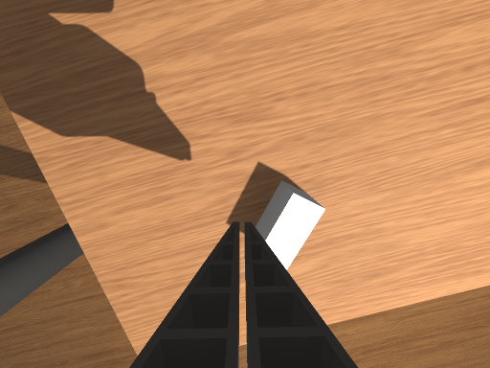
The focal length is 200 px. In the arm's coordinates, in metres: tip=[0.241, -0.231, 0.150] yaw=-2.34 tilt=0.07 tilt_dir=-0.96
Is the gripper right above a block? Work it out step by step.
Block: pixel (288, 221)
Going straight down, the gripper lands at: (240, 191)
Gap right in the image ≈ 0.044 m
Gap up in the image ≈ -0.016 m
Image right, in the arm's axes = (cos(yaw), sin(yaw)) = (cos(-2.34), sin(-2.34)) = (-0.696, -0.718)
Image up, in the arm's axes = (-sin(yaw), cos(yaw)) = (0.718, -0.696)
Move = gap right * image right + gap up * image up = 0.044 * (-0.696, -0.718) + (-0.016) * (0.718, -0.696) = (-0.042, -0.020) m
Target = tip + move = (0.241, -0.231) + (-0.042, -0.020) = (0.199, -0.251) m
Length of the move = sqrt((-0.042)^2 + (-0.020)^2) = 0.047 m
Lined up (within 0.02 m)? 0.047 >= 0.02, so no
